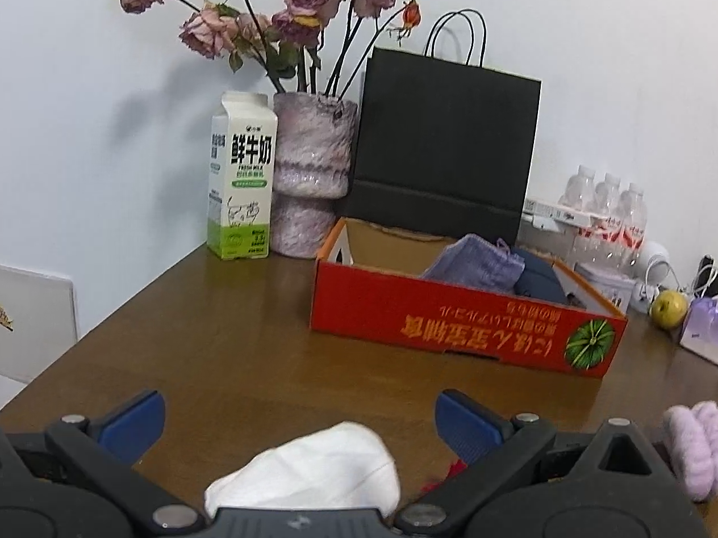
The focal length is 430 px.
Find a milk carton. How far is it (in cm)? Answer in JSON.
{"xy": [244, 126], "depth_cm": 52.8}
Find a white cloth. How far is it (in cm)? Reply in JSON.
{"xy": [342, 467], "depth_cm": 22.1}
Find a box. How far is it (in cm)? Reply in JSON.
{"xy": [370, 293], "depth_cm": 38.0}
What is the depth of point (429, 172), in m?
0.56
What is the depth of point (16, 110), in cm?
72.1
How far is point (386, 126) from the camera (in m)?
0.56
